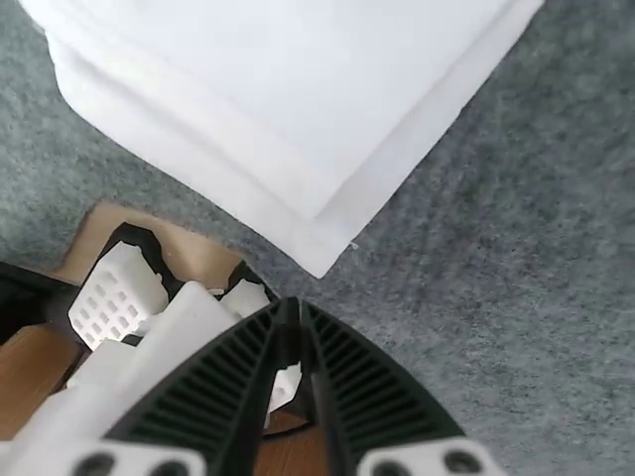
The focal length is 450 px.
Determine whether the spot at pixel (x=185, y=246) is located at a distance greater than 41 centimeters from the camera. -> No.
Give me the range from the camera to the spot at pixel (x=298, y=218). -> The camera sees the spot at pixel (x=298, y=218) at a depth of 15.4 centimeters.
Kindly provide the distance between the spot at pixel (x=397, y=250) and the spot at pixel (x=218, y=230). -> Going straight from the spot at pixel (x=397, y=250) to the spot at pixel (x=218, y=230) covers 6.7 centimeters.
